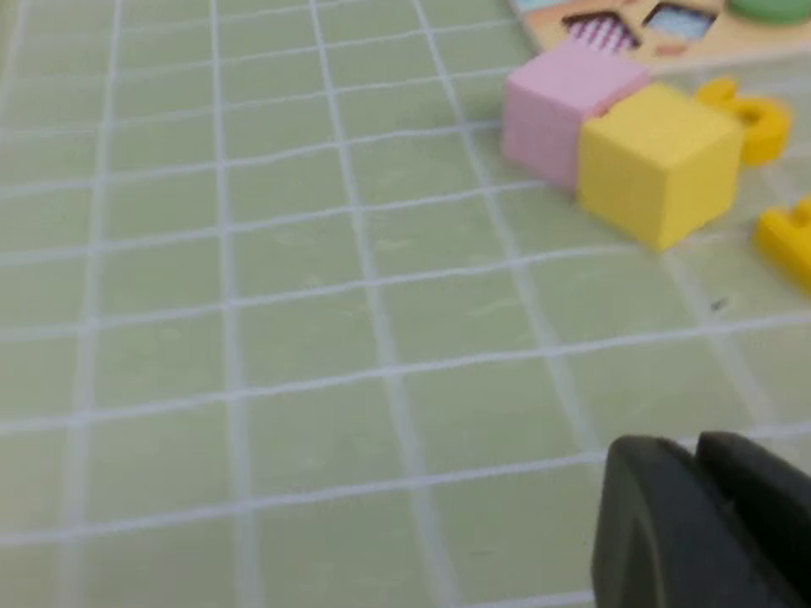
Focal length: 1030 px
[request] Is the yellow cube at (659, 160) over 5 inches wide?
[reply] Nope.
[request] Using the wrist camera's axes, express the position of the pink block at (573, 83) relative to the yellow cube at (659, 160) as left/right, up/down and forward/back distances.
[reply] 0.7 inches to the left, 1.2 inches up, 1.5 inches forward.
